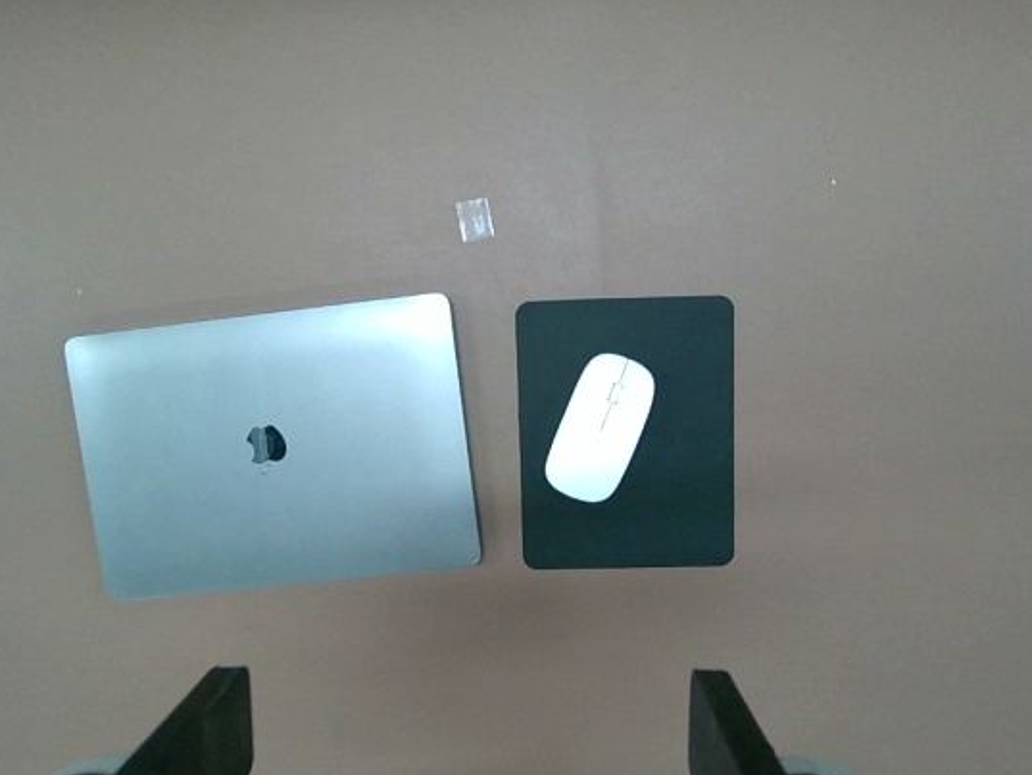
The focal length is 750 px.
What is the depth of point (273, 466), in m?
0.568
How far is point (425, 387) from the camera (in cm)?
55.7
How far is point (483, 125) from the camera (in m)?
0.546
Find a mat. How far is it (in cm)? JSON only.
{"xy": [687, 495], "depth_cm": 56.9}
